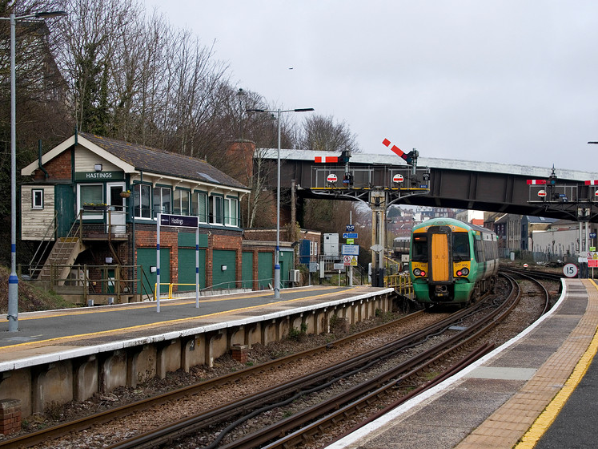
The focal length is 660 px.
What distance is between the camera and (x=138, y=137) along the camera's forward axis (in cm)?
3496

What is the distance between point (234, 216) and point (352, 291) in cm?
711

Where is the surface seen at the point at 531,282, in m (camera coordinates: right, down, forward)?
(15.09, 3.76, 42.40)

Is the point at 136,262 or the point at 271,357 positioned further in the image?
the point at 136,262

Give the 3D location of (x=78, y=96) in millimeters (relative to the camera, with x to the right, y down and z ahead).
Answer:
(-10427, -6049, 31292)

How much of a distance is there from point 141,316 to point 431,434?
32.5 feet

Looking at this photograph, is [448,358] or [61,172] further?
[61,172]

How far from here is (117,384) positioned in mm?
11291

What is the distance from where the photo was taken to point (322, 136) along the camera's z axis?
66.2 meters

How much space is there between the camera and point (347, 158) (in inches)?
1319

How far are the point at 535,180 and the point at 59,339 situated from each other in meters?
33.0

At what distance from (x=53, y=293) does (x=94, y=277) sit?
9.61ft

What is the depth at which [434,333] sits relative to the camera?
20027 mm

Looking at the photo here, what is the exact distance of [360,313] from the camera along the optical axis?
23.7m

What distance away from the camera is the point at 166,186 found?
2497 cm

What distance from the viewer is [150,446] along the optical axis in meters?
8.22

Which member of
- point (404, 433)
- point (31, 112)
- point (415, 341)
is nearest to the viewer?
point (404, 433)

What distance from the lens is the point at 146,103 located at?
118 ft

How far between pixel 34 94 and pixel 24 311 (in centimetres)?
1338

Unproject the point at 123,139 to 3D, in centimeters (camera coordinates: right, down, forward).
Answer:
(-889, -432, 3346)

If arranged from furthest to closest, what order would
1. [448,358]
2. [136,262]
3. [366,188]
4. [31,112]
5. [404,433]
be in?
[366,188], [31,112], [136,262], [448,358], [404,433]

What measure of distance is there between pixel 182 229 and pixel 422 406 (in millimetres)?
18062
